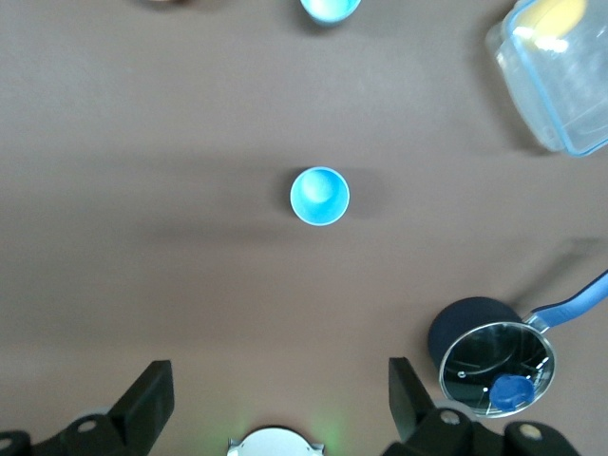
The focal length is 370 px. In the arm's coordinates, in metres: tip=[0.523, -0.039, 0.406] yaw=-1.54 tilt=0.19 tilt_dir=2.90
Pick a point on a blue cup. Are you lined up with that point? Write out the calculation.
Blue cup: pixel (319, 197)
Where the gripper would land: (310, 189)
Error right in the picture ~ 0.014 m
Error up in the picture ~ -0.012 m
Picture right, in the arm's axes = (cos(yaw), sin(yaw)) = (cos(-1.54), sin(-1.54)) = (0.031, -1.000)
Picture up, in the arm's axes = (-sin(yaw), cos(yaw)) = (1.000, 0.031)
Move = error right * picture right + error up * picture up = 0.014 * (0.031, -1.000) + (-0.012) * (1.000, 0.031) = (-0.012, -0.014) m
Target = tip + move = (0.523, -0.039) + (-0.012, -0.014) = (0.511, -0.053) m
Distance to move = sqrt((-0.012)**2 + (-0.014)**2) = 0.018 m
Lined up (within 0.02 m)? 0.018 < 0.02, so yes
